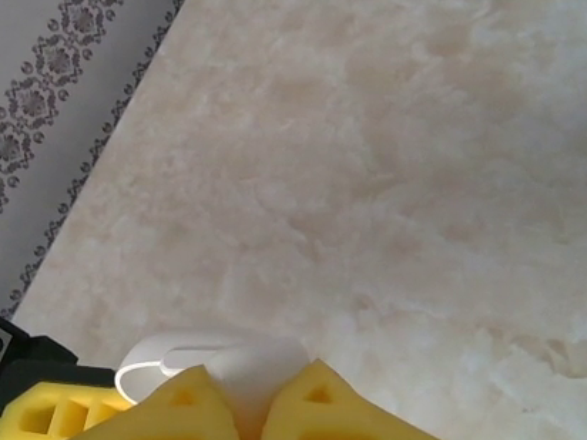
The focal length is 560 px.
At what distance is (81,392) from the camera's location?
162mm

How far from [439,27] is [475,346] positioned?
279mm

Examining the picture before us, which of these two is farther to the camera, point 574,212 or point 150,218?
point 150,218

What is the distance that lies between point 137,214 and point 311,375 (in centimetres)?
51.6

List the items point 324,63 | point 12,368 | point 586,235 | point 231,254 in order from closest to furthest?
point 12,368
point 586,235
point 231,254
point 324,63

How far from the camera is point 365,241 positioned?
1.483 ft

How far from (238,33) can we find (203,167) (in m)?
0.17

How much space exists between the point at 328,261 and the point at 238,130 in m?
0.18

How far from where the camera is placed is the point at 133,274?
54.6 centimetres

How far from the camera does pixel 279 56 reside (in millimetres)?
573

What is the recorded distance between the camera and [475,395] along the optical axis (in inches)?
14.85

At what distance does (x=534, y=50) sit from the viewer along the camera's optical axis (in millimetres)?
452

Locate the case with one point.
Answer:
(198, 353)

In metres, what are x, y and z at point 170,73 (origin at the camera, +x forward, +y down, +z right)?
(0.643, -0.173, -0.145)

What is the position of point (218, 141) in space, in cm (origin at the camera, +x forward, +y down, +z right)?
(56.4, -8.0, -7.7)

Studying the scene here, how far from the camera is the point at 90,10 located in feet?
2.15

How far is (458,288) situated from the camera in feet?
1.34

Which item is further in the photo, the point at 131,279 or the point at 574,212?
the point at 131,279
